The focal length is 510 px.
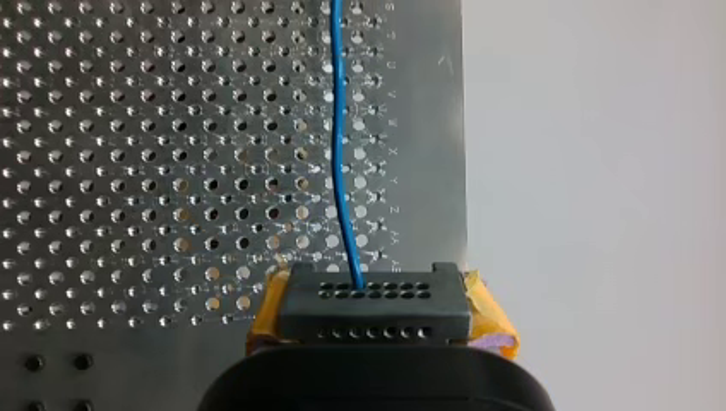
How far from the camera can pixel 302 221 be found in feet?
1.135

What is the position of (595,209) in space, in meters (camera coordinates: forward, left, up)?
(0.371, -0.165, 0.007)

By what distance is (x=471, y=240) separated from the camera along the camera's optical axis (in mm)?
362

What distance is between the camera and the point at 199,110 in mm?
348

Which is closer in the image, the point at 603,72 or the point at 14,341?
the point at 14,341

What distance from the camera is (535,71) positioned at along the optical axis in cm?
36.4

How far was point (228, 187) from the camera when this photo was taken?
344 millimetres

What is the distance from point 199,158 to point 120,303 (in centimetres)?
10.8

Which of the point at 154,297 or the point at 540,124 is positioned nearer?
the point at 154,297

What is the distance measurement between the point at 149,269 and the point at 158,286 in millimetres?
13

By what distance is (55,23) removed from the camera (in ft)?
1.124

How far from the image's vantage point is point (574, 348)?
1.242 ft

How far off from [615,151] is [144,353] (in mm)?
352

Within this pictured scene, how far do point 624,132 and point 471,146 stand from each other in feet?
0.367

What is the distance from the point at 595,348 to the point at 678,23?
0.244 metres

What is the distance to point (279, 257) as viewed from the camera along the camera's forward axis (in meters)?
0.344

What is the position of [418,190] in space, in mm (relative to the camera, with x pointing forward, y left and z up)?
(351, -36, 20)

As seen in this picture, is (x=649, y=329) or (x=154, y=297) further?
(x=649, y=329)

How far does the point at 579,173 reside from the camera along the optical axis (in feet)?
1.209

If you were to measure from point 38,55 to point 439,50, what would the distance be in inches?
10.51

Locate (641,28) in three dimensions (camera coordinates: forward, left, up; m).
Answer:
(0.371, -0.198, 0.138)
